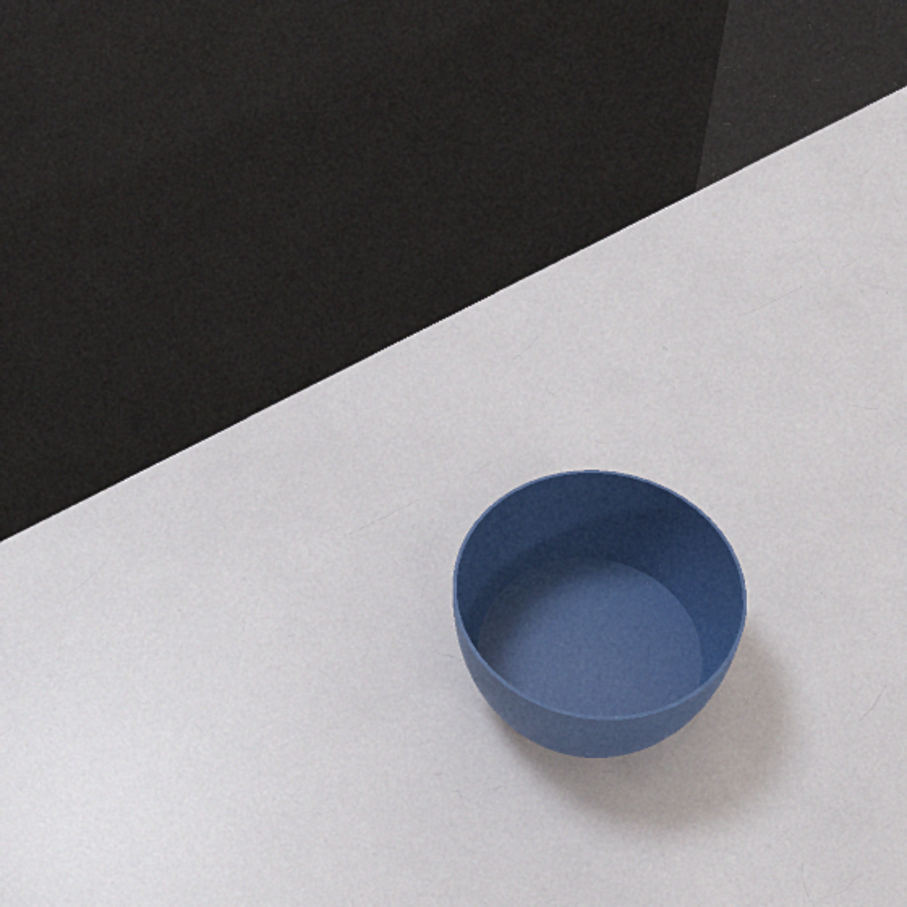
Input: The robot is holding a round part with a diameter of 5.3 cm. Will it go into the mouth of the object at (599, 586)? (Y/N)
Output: Y
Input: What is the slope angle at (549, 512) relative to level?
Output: 83°
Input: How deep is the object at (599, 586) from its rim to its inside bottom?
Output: 4.9 cm
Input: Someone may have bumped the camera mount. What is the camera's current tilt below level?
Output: 52°
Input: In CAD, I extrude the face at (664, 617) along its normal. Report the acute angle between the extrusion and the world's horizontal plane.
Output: 90°
